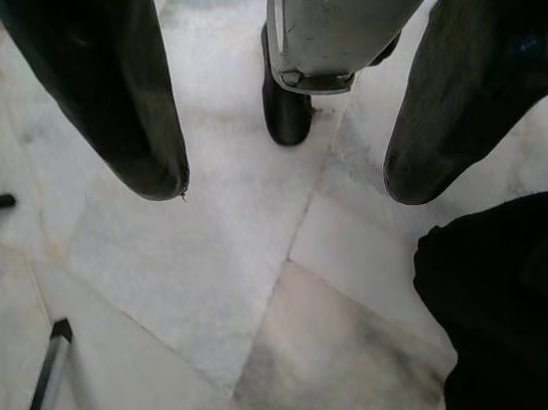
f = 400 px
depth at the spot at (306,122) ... 59 centimeters
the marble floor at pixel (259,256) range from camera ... 61 centimeters
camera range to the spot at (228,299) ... 60 centimeters
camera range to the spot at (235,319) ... 60 centimeters
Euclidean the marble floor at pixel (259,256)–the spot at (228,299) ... 8 centimeters
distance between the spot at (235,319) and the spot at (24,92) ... 47 centimeters
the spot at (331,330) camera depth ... 60 centimeters
